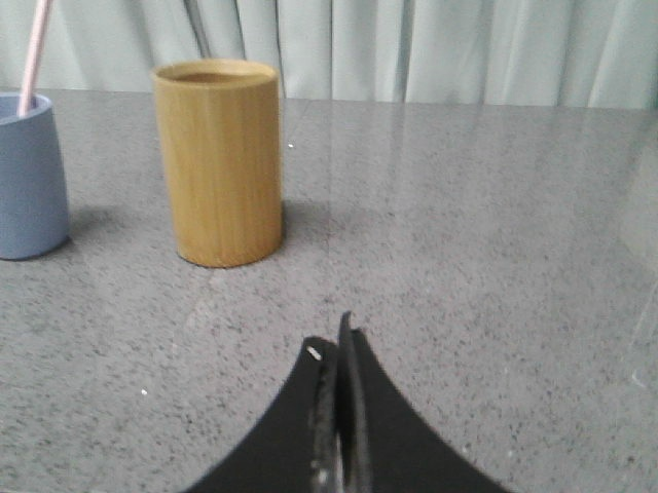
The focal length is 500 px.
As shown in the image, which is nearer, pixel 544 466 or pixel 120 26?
pixel 544 466

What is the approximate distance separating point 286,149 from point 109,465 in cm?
40.7

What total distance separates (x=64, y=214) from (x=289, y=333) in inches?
8.17

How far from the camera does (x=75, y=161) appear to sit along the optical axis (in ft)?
1.774

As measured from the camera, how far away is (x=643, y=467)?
0.224 m

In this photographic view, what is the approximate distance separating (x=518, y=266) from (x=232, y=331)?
0.680 ft

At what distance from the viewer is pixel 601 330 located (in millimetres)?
305

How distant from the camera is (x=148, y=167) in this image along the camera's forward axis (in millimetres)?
527

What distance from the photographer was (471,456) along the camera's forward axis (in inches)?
9.02

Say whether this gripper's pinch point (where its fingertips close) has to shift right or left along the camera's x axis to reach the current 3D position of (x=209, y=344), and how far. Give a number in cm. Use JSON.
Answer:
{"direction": "left", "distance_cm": 7.0}

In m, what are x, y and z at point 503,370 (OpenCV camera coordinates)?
(0.096, 0.074, 0.276)

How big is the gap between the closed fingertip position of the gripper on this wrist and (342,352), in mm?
17

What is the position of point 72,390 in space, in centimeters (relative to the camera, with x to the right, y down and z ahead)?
(-13.1, 8.1, 26.3)

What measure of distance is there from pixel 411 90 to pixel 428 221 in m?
0.363

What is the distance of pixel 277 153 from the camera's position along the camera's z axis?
0.353 meters

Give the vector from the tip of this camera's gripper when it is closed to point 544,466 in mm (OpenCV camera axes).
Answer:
(93, 70, 108)

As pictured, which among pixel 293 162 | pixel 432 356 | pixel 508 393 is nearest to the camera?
pixel 508 393

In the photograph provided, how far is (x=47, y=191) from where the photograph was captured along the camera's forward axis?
1.177 ft

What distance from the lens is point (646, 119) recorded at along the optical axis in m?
0.671

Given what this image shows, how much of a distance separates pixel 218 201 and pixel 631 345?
0.264 metres

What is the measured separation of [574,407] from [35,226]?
358mm

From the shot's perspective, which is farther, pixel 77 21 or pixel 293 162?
pixel 77 21

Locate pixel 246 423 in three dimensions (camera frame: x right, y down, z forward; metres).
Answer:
(-0.038, 0.091, 0.245)

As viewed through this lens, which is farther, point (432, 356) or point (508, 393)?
point (432, 356)

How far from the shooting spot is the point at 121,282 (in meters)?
0.347

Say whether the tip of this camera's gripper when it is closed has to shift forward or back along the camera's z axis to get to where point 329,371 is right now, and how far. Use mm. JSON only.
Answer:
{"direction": "back", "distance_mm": 22}

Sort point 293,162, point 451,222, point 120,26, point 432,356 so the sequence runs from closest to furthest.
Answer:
1. point 432,356
2. point 451,222
3. point 293,162
4. point 120,26
